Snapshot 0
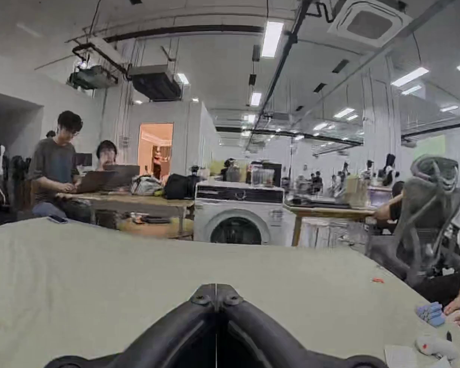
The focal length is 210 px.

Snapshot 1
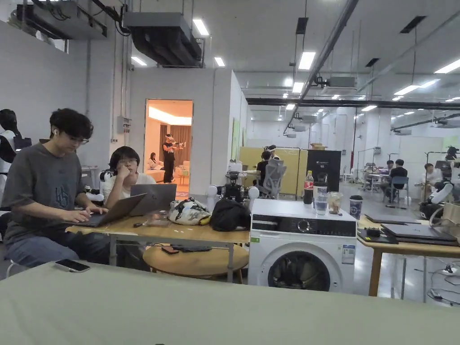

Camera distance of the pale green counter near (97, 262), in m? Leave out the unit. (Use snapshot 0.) 0.66
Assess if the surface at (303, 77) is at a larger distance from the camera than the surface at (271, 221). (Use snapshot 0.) Yes.
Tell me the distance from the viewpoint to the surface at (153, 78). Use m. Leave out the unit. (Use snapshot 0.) 4.84
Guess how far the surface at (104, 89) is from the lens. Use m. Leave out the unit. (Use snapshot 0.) 5.41
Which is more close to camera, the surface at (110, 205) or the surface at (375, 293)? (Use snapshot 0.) surface at (375, 293)
